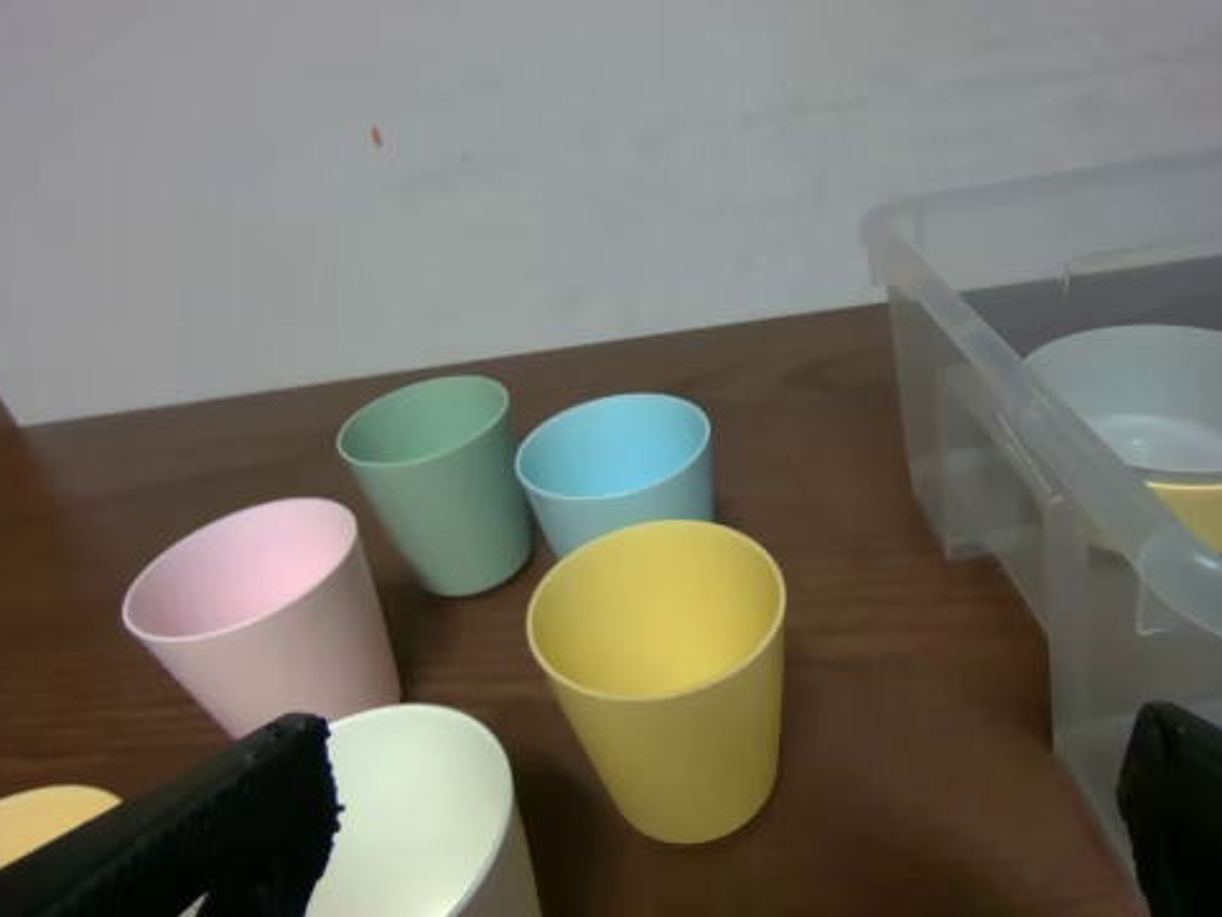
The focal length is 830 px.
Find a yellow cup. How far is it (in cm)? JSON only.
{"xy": [658, 610], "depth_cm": 28.5}
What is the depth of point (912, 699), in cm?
30.3
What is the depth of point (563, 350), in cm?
60.8
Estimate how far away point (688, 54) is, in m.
0.503
